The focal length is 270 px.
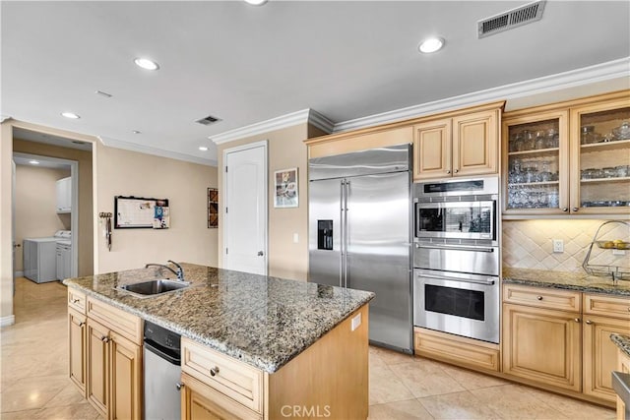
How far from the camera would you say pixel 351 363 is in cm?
144

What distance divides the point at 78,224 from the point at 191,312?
5338 mm

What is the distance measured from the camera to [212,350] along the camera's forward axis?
3.48 feet

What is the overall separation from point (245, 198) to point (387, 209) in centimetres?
204

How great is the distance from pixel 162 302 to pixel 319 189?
6.60ft

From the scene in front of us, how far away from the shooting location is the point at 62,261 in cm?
547

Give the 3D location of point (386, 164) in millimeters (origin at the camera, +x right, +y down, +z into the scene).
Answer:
(712, -452, 2701)

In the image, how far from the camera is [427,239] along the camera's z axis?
2.50 metres

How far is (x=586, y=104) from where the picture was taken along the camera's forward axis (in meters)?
2.14

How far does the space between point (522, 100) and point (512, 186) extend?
0.87 m

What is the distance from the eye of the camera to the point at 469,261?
2.31 m

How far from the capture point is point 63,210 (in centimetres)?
593

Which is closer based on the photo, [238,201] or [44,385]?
[44,385]

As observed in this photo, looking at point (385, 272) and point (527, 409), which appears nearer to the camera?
point (527, 409)

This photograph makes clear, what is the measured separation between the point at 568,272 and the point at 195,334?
2962 millimetres

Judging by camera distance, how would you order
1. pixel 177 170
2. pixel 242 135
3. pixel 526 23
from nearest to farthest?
pixel 526 23 < pixel 242 135 < pixel 177 170

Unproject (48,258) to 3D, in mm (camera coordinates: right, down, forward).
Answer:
(-5520, 1000, 5609)

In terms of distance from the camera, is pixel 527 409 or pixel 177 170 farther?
pixel 177 170

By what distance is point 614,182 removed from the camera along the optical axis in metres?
2.15

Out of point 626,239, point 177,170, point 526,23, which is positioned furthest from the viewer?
point 177,170

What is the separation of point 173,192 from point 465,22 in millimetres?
5041

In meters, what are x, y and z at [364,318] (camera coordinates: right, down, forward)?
(0.29, 0.63, 1.58)

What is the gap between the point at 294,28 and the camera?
175cm
